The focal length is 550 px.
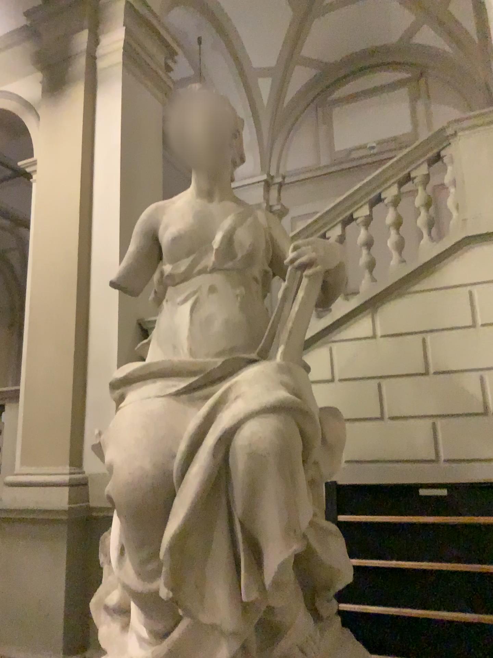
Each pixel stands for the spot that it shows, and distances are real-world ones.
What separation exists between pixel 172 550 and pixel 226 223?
1.65m

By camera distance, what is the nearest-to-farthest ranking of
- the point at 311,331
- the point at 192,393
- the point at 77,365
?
the point at 192,393
the point at 311,331
the point at 77,365

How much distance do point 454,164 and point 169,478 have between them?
10.7 ft

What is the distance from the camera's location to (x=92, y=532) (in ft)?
14.4

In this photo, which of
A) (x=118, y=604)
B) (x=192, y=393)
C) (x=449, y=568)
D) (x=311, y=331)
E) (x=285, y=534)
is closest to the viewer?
(x=285, y=534)

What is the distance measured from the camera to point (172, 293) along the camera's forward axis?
2.80 metres

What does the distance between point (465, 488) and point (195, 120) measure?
263 cm

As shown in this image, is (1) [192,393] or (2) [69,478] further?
(2) [69,478]

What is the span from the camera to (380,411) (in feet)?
13.0

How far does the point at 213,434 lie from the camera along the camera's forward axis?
6.80 ft

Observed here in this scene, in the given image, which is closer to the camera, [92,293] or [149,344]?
[149,344]

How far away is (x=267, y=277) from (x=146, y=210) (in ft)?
2.55

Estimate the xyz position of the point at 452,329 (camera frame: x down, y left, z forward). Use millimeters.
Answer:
(49, -1446, 3840)

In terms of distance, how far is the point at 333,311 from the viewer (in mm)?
4180

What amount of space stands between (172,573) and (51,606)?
290 centimetres

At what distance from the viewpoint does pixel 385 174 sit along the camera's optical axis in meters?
4.32

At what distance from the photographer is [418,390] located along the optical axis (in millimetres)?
3861

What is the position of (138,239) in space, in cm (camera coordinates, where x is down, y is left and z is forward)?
(-45, 58, 297)

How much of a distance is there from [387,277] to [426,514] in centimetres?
171

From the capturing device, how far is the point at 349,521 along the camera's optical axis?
11.0 feet

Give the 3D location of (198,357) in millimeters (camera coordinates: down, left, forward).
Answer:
(166, 225, 2584)

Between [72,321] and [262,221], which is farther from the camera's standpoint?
[72,321]

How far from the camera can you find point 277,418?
6.74ft
